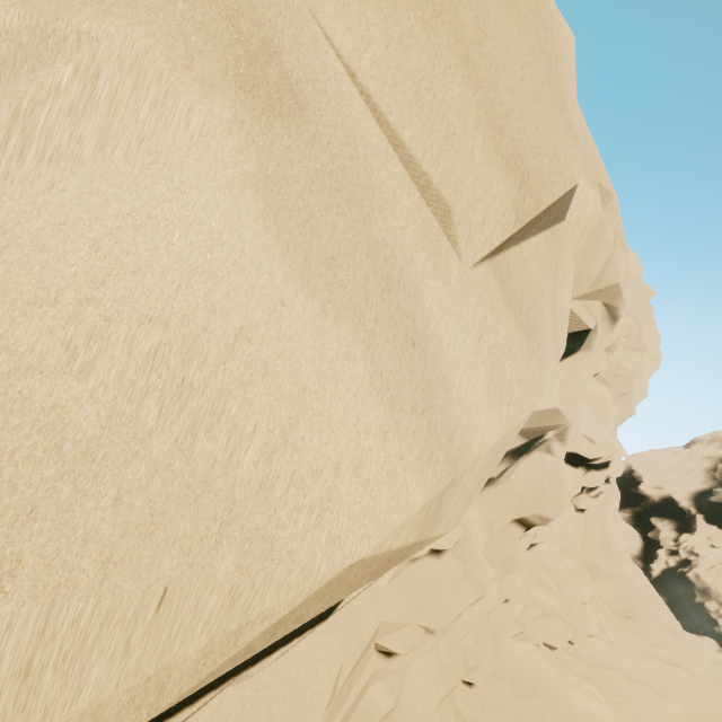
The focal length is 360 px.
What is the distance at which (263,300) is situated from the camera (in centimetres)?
119

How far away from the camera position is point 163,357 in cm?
103

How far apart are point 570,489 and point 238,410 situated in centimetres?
1584

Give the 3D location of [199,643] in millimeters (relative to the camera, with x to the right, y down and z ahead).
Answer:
(-487, 850, 1086)

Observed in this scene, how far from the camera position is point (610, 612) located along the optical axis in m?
16.6

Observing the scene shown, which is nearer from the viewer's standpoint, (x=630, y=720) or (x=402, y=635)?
(x=402, y=635)

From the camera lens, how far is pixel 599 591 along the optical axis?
17.5 m

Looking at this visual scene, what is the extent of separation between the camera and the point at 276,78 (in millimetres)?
1356

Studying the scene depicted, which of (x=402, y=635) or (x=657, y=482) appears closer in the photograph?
(x=402, y=635)

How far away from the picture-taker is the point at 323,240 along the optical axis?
1362 mm

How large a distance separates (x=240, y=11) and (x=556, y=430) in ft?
25.7

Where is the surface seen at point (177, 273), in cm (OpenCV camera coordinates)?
(-54, -26, 106)

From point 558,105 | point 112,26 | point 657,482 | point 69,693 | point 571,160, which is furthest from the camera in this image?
point 657,482

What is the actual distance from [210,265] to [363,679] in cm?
614

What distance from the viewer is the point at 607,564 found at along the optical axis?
18.0 m

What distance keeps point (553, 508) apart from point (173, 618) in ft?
26.3

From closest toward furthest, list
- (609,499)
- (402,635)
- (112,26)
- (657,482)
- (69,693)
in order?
(69,693) < (112,26) < (402,635) < (609,499) < (657,482)

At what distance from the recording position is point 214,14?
4.09ft

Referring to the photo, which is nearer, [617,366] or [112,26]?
[112,26]

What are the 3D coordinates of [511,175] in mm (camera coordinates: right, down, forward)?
(837, -1031, 2006)

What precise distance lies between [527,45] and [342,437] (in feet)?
9.14

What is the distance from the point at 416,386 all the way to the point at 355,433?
365mm

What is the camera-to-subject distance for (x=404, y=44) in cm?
168
